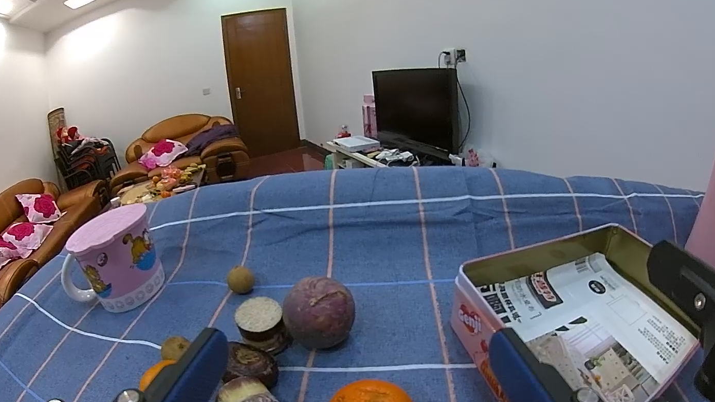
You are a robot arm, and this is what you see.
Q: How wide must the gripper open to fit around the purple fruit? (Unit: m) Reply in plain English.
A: The purple fruit: about 0.046 metres.
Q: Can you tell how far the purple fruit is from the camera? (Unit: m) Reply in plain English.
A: Maybe 0.187 metres.
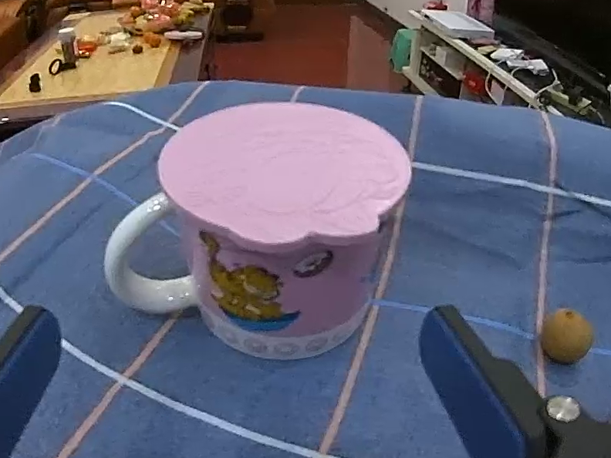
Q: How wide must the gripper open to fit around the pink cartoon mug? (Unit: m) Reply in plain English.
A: The pink cartoon mug: about 0.090 metres.
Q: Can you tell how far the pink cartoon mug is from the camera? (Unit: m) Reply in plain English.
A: Maybe 0.165 metres.
